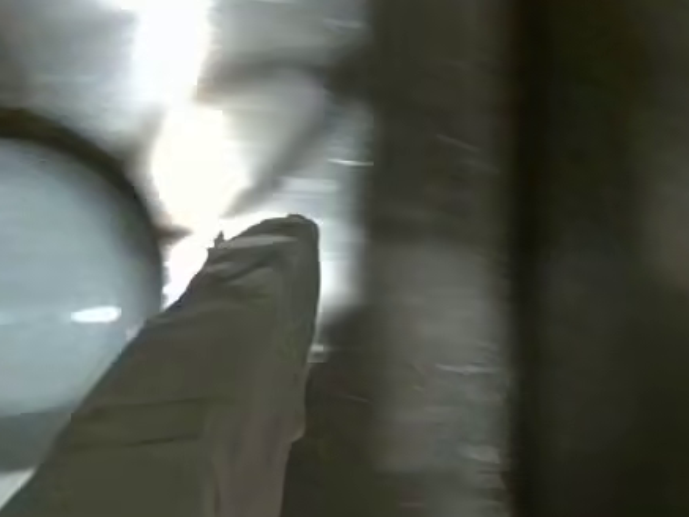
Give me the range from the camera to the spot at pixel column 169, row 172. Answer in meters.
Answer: Roughly 0.449 m.
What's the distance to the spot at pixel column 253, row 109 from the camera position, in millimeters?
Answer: Roughly 449 mm from the viewpoint.
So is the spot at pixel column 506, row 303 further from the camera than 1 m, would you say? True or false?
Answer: false
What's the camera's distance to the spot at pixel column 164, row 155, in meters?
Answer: Somewhere near 0.448 m.
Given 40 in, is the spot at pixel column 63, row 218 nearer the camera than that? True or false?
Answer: true
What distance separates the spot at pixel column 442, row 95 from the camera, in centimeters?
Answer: 45.1 cm or so.
